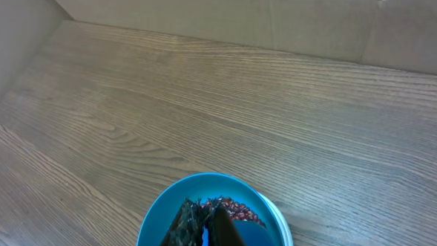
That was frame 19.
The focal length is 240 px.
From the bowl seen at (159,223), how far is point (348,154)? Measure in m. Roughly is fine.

0.27 meters.

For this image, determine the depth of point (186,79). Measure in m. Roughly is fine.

0.50 meters.

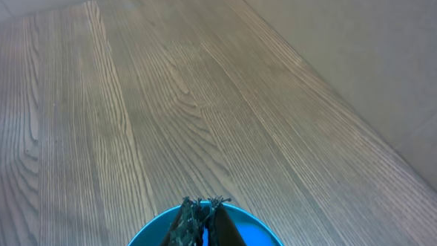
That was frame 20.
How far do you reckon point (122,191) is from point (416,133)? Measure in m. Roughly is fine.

0.44 meters.

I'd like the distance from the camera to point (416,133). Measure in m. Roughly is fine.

0.35 meters.

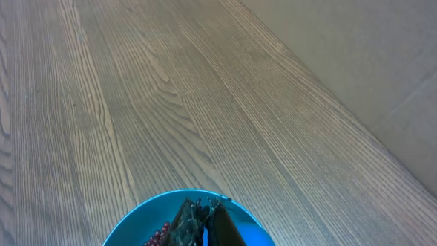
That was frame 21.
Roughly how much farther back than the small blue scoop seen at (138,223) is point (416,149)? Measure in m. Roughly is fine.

0.10 meters.

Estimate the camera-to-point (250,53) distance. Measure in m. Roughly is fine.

0.50 meters.

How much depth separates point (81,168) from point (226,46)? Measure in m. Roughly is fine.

0.15 meters.

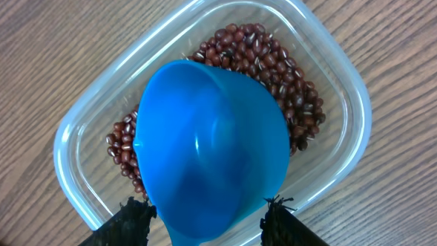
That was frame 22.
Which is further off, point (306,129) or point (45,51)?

Point (45,51).

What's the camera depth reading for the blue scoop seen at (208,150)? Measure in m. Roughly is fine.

0.15 meters.

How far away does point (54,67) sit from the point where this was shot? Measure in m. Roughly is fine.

0.20 meters.

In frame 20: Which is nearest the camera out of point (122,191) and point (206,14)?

Point (122,191).

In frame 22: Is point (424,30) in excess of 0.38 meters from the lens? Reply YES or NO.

NO.

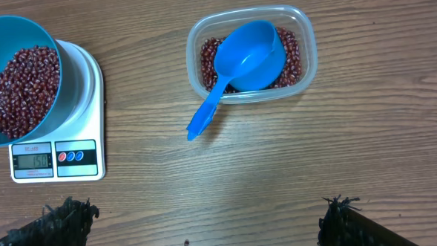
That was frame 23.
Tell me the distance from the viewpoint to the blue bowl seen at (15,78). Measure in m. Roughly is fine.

0.34 meters.

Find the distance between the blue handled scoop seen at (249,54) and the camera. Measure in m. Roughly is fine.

0.35 meters.

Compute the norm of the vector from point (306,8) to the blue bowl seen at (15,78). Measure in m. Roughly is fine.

0.45 meters.

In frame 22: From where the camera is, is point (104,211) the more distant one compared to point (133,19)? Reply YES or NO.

NO.

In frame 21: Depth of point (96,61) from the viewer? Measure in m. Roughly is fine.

0.48 meters.

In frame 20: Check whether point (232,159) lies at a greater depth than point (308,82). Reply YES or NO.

NO.

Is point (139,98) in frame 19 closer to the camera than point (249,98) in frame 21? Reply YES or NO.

NO.

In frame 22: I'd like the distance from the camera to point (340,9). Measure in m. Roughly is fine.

0.18 meters.

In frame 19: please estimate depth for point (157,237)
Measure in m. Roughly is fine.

0.30 meters.

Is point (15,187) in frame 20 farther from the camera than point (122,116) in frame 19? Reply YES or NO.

NO.

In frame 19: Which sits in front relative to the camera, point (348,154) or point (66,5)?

Point (348,154).

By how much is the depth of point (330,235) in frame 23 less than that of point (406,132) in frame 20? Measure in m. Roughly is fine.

0.27 meters.

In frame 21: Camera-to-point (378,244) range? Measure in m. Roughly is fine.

0.31 meters.

